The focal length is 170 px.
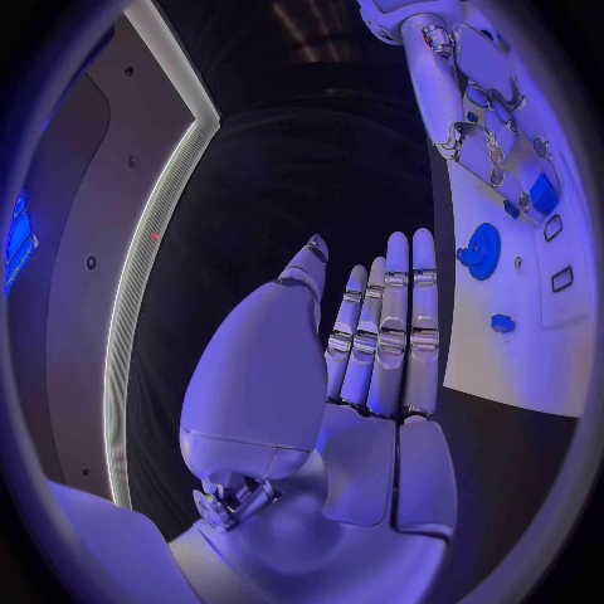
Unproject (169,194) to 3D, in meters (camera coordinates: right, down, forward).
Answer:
(-1.159, -0.741, 1.080)

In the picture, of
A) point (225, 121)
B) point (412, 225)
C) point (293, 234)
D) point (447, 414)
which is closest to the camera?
point (447, 414)

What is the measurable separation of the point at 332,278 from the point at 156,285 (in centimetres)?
127.5

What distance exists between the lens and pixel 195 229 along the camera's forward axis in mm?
952

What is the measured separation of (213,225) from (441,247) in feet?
3.485

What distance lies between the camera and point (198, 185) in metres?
1.064

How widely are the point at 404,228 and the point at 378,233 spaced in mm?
112

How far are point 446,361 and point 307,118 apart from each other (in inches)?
47.55

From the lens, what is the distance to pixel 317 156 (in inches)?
30.05

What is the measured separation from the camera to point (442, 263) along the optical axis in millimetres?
253

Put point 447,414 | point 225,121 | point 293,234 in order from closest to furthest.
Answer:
point 447,414
point 293,234
point 225,121

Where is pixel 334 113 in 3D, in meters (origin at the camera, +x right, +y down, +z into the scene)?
(0.180, -0.928, 0.800)

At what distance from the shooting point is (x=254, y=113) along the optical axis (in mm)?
1049

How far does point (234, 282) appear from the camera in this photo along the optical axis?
2.521 ft

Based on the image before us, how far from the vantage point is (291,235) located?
720 millimetres

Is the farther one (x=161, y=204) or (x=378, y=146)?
(x=161, y=204)

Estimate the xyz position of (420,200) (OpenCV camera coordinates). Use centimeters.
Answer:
(49.0, -34.5, 57.7)

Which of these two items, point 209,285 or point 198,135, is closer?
point 209,285

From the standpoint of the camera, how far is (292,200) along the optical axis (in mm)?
753

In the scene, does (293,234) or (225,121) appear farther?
(225,121)

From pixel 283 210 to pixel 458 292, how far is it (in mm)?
726

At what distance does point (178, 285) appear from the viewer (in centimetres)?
90.9

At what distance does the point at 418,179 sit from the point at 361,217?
32.8 cm
